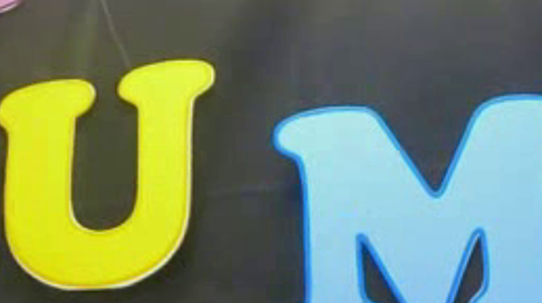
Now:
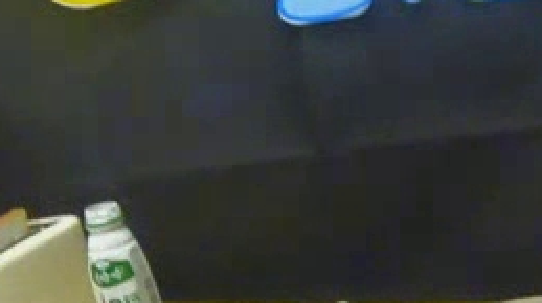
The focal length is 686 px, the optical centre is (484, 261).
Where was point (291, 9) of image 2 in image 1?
out of view
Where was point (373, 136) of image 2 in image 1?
out of view
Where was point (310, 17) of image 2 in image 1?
out of view
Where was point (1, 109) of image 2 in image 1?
out of view
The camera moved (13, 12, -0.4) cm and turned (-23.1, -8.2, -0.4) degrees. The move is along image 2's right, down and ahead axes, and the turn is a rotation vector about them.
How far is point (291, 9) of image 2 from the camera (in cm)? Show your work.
In image 1: out of view, so can't triangulate
Depth by eye ≈ 73.3 cm
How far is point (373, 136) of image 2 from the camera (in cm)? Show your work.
In image 1: out of view, so can't triangulate
Depth by eye ≈ 78.3 cm
